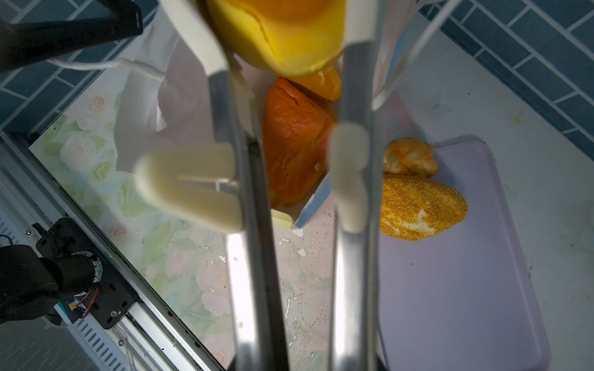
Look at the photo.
The estimated depth of the surface at (508, 140) from the camera is 388mm.
The estimated depth of the seeded loaf at (420, 208) from the camera is 299mm.
The estimated depth of the lavender tray at (466, 289) from the camera is 363mm.
The estimated depth of the surface at (460, 181) from the camera is 380mm.
The estimated depth of the surface at (423, 152) from the camera is 325mm.
